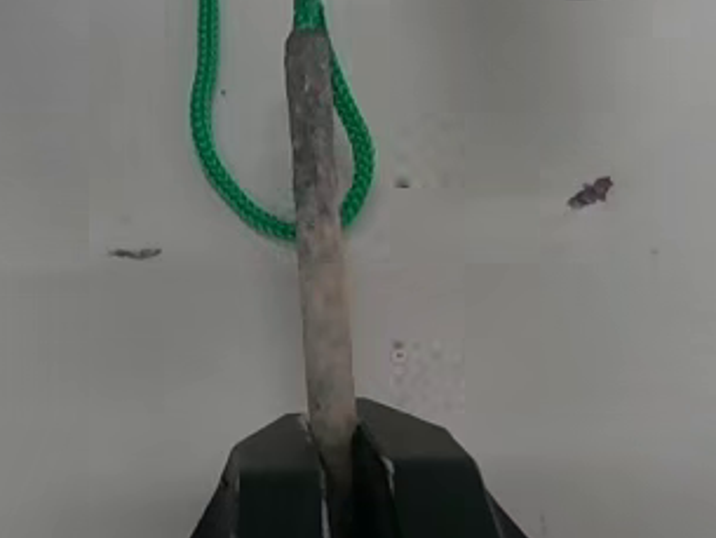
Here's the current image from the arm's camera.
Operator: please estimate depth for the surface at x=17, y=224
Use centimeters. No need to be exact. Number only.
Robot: 11
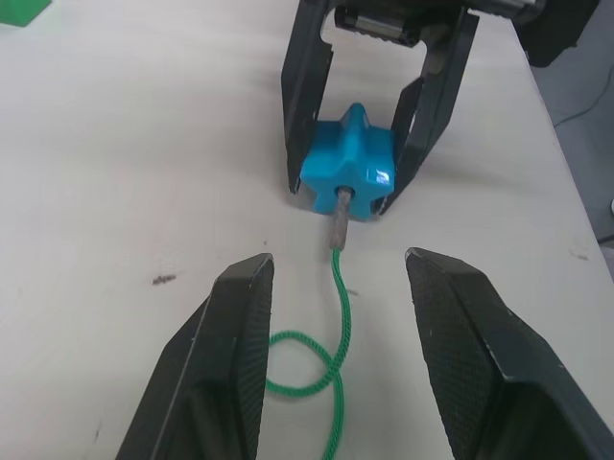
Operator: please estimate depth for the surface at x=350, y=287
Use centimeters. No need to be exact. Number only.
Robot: 13
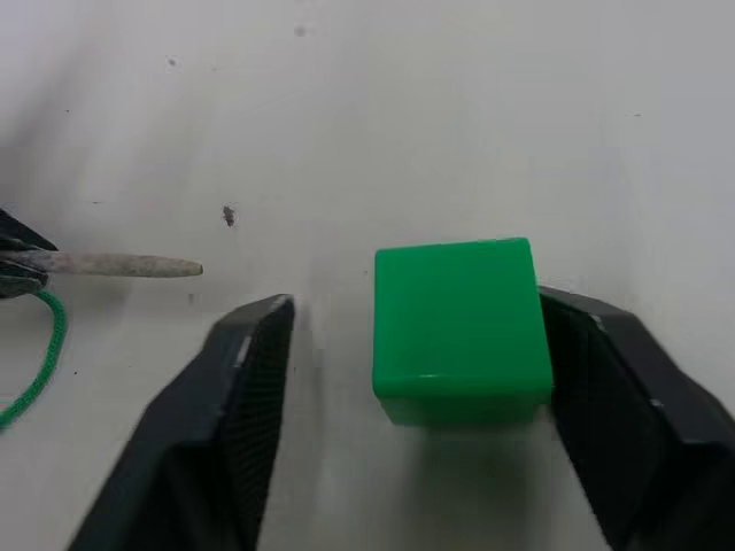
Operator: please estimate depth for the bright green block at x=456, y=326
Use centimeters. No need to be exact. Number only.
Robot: 8
